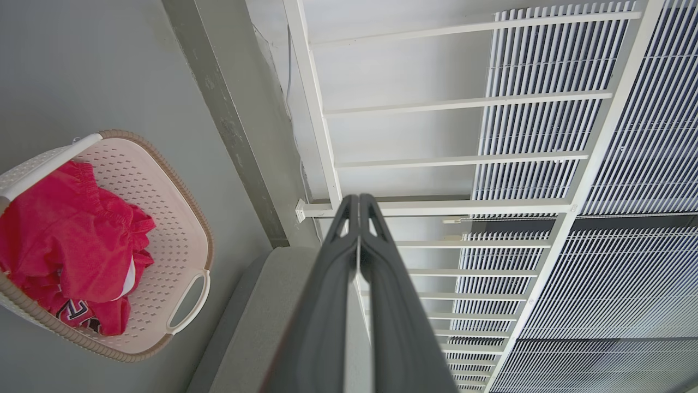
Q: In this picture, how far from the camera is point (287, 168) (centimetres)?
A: 98.2 cm
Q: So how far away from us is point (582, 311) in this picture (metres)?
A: 1.227 m
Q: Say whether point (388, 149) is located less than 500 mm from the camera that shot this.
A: no
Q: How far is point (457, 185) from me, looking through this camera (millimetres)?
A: 1141 mm
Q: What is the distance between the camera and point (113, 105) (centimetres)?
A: 44.5 cm
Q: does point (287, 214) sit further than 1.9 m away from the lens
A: no
